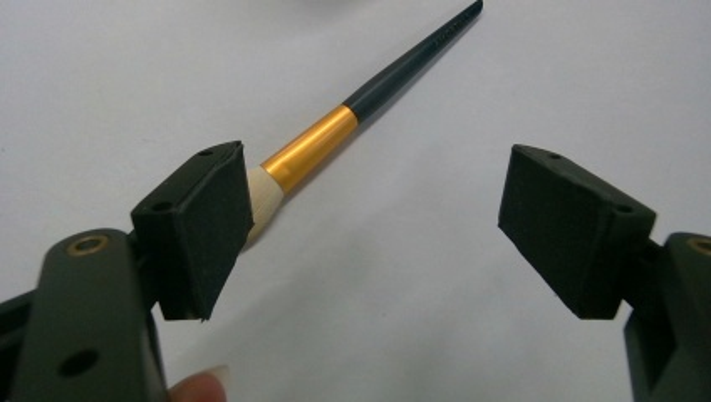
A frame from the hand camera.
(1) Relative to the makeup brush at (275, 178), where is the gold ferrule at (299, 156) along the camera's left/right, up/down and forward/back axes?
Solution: 0.009 meters right / 0.009 meters up / 0.004 meters forward
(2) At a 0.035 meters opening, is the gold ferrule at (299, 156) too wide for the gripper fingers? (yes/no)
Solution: no
